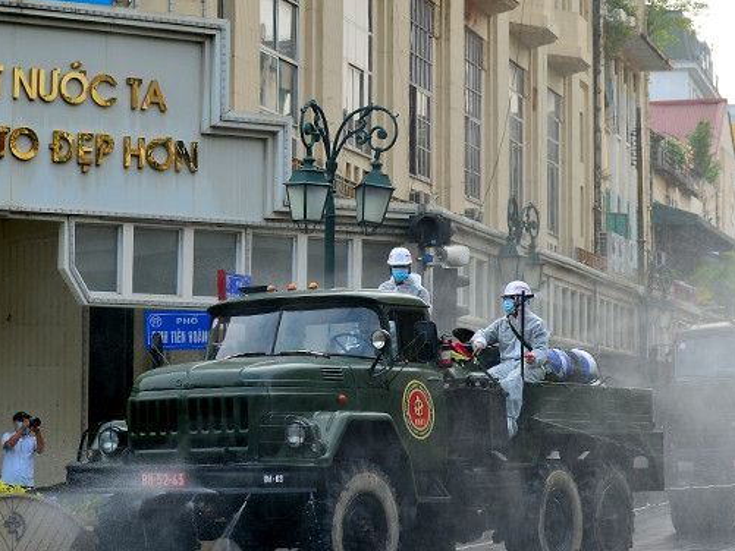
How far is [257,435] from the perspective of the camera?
44.4 feet

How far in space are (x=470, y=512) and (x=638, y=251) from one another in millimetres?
36818

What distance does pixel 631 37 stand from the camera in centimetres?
4901

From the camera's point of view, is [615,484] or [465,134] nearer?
[615,484]

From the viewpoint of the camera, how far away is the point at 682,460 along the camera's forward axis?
80.7 ft

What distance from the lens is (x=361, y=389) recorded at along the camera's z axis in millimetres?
14197

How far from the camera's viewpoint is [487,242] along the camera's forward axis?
3107 cm

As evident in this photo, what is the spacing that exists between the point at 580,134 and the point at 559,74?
2.26 m

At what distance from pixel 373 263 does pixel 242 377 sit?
40.4 feet

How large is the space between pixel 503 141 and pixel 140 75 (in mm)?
14689

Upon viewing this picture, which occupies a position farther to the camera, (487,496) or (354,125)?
(354,125)

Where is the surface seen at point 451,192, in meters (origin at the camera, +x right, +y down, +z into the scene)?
(1.57, -1.55, 33.20)

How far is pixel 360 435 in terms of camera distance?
14.1m

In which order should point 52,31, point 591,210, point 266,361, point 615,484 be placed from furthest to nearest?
point 591,210
point 52,31
point 615,484
point 266,361

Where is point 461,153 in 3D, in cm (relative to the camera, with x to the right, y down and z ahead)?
(178, -233, 3370)

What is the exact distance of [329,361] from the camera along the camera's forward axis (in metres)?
14.3

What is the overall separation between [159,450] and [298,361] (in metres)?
1.31

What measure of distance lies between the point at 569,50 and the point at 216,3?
707 inches

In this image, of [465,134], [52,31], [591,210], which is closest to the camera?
[52,31]

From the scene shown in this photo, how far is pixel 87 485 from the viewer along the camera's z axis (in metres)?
14.3

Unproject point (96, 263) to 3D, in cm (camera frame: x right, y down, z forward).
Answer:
(-355, -16, 2314)

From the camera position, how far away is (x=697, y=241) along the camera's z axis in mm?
60777
